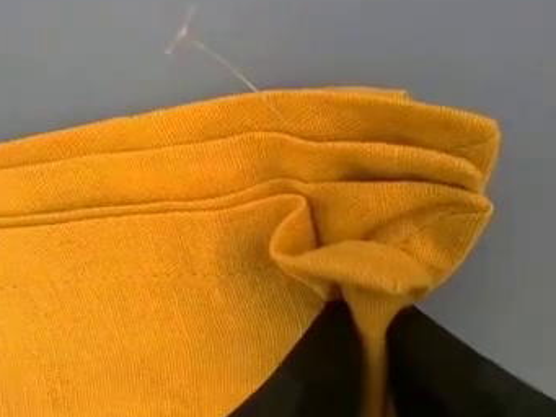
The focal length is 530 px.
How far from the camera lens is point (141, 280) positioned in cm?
11.3

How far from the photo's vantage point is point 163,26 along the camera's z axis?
10.8 cm

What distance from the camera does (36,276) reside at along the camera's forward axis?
114 mm

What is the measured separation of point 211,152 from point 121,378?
0.175 feet

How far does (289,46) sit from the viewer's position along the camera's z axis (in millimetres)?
107

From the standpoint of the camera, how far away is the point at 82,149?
112 millimetres

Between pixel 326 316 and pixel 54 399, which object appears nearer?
pixel 326 316

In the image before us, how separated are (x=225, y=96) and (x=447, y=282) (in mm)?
61

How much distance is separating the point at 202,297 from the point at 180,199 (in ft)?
0.069

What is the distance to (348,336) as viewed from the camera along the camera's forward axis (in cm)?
8.5

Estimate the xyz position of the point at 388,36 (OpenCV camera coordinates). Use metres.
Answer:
(0.022, -0.034, 0.105)

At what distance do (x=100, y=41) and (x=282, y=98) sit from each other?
39 millimetres

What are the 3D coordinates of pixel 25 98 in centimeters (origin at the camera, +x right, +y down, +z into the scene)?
(-5.1, -2.2, 11.1)

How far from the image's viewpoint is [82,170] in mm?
112

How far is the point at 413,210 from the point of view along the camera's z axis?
0.347ft
